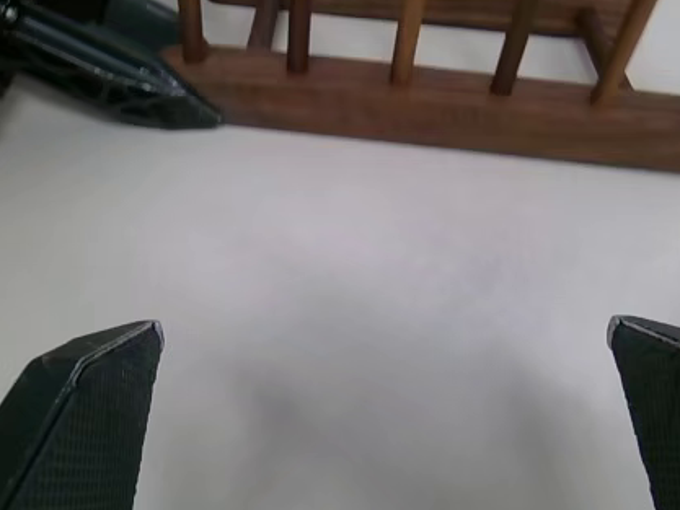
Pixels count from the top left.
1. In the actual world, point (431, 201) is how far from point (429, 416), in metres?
0.083m
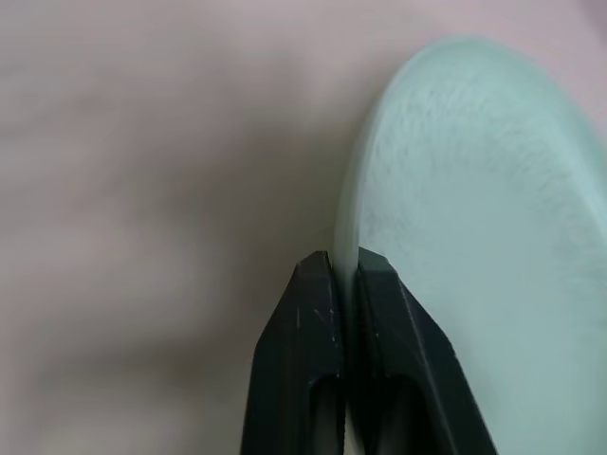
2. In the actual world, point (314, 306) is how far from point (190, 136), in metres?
0.067m
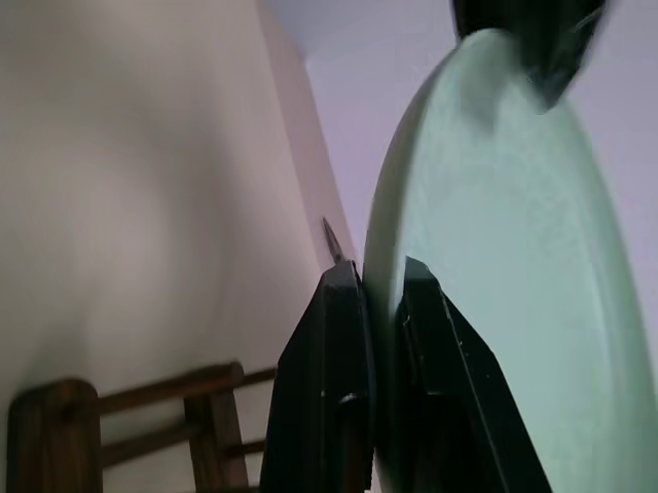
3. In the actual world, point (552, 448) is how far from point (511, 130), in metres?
0.124m
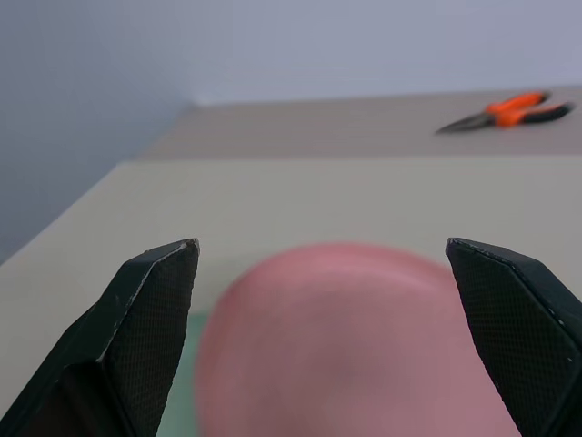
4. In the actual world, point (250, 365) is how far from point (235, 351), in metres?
0.012m
